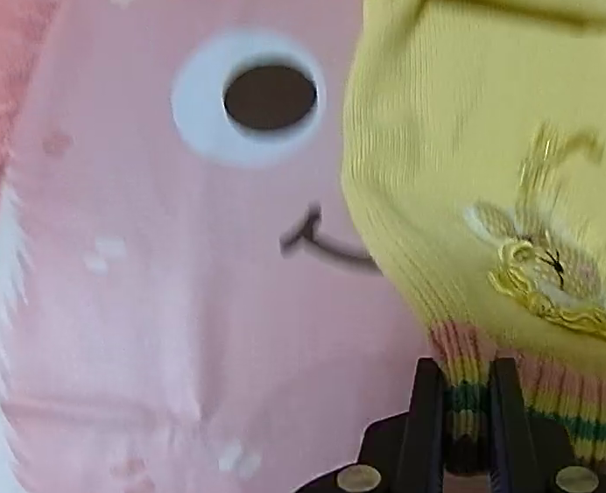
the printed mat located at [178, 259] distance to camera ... 210 millimeters
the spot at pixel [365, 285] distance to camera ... 210 millimeters
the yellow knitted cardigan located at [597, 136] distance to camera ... 230 millimeters
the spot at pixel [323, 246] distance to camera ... 214 millimeters
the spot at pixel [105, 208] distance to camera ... 215 millimeters
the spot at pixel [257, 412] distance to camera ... 193 millimeters
